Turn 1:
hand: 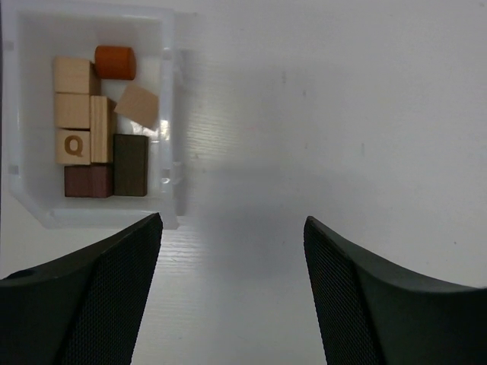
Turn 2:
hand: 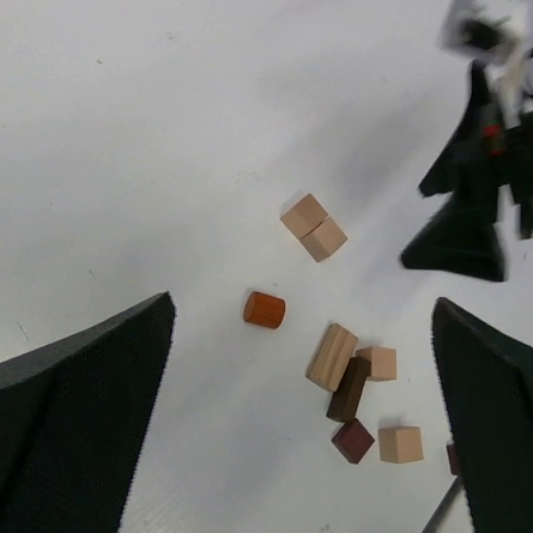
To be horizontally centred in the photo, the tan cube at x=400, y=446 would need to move left.
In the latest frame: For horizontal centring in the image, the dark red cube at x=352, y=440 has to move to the left.
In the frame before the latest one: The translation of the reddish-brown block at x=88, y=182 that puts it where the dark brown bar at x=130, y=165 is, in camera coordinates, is 37 mm to the right, 16 mm up and 8 mm forward.
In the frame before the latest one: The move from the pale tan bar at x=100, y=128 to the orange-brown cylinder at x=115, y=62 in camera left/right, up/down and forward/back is 13 mm to the right, 59 mm up and 2 mm back.
